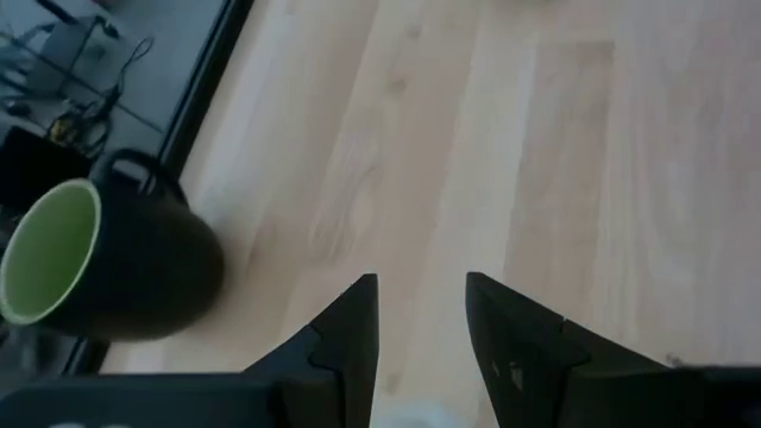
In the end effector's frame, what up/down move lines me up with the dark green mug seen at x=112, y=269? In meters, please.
Down by 0.043 meters
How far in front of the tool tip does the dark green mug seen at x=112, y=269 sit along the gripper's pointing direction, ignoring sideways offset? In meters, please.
0.092 meters
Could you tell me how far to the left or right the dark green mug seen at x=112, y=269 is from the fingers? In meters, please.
Left by 0.161 meters
